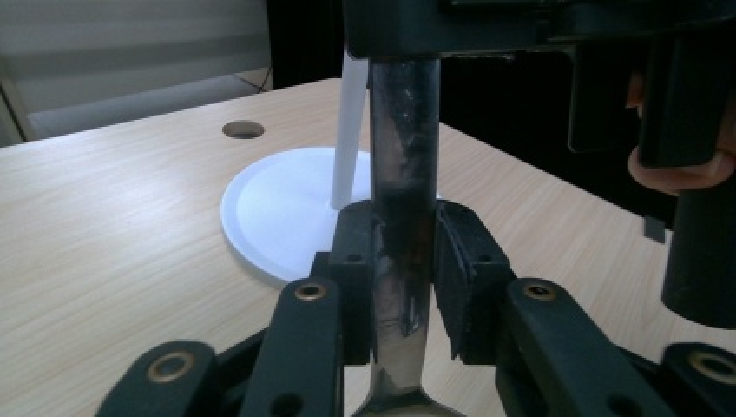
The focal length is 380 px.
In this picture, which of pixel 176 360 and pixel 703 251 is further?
pixel 703 251

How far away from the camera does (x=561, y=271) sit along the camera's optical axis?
13.14 inches

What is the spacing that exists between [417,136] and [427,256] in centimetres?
3.0

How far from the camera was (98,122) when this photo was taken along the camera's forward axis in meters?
1.284

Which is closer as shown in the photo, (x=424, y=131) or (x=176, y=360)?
(x=176, y=360)

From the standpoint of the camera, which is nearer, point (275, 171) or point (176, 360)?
point (176, 360)

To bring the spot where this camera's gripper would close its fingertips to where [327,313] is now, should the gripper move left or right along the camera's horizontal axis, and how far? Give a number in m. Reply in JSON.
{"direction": "left", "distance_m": 0.017}

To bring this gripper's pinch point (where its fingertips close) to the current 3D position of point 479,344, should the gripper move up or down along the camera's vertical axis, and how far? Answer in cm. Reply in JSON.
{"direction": "down", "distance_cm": 2.2}

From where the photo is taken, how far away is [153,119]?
0.444 m

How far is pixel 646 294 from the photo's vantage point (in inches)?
12.86

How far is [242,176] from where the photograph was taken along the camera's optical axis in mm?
358

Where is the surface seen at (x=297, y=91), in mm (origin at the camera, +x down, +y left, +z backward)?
(-176, 103, -566)

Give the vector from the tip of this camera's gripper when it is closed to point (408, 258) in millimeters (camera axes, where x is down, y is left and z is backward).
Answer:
(6, 0, 20)

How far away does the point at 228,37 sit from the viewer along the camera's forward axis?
1582 millimetres

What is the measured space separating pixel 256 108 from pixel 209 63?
4.187ft

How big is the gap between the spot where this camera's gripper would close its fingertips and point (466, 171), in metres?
0.358

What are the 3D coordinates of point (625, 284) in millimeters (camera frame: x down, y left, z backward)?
(68, -232, -333)

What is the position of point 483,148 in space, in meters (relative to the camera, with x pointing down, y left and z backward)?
(-0.080, -0.158, -0.505)

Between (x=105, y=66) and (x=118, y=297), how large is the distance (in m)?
1.375

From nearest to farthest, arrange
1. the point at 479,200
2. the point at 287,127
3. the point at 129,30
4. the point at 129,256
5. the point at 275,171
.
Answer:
the point at 129,256
the point at 275,171
the point at 479,200
the point at 287,127
the point at 129,30

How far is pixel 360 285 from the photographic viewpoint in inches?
2.99

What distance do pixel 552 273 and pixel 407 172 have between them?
11.60 inches

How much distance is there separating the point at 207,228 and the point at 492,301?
0.284 metres

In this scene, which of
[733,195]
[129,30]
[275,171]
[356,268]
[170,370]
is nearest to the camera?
[170,370]

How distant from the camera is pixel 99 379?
0.679 ft

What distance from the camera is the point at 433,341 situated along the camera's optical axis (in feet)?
0.849

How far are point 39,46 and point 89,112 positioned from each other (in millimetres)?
237
